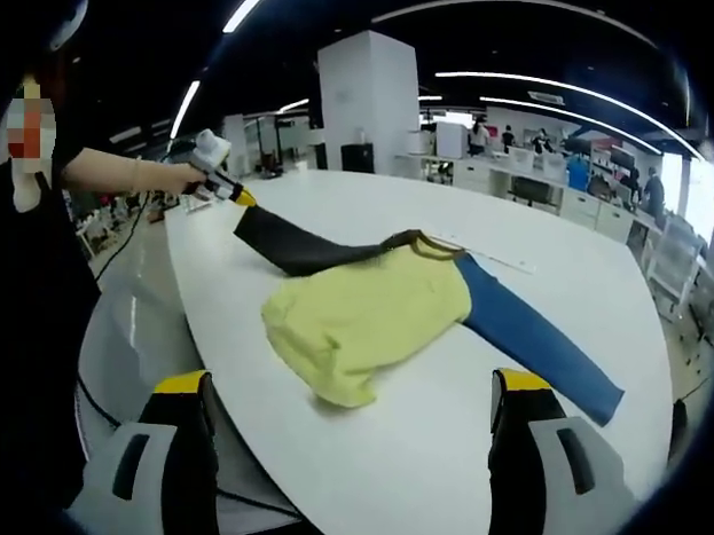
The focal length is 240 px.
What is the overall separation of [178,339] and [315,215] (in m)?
0.59

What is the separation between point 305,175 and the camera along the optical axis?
158.2 centimetres

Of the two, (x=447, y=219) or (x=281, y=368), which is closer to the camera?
(x=281, y=368)

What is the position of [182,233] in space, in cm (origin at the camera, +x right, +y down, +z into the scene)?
(-72.8, -14.5, 82.0)

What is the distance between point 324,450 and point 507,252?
0.57 metres

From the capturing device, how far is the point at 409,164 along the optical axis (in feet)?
10.52

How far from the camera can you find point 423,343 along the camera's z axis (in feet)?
1.00

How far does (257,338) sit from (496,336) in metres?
0.36

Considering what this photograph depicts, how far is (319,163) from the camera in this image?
3721 mm

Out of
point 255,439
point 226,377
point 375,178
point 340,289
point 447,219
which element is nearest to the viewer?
point 255,439

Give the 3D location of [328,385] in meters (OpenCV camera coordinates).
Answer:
(-0.030, 0.125, 0.235)

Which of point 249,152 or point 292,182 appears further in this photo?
point 249,152

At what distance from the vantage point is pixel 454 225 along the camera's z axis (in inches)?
26.57

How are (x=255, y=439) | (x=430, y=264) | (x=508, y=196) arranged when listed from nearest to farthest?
(x=255, y=439), (x=430, y=264), (x=508, y=196)

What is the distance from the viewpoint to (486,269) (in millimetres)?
462

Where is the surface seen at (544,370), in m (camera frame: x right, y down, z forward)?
(0.258, 0.140, 0.235)

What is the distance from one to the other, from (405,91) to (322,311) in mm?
3545

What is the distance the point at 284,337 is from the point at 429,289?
25.3cm

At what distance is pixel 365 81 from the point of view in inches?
95.56

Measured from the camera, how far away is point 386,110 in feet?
8.66

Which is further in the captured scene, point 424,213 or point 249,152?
point 249,152

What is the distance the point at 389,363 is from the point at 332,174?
4.718 feet

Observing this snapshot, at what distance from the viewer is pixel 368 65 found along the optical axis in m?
2.27
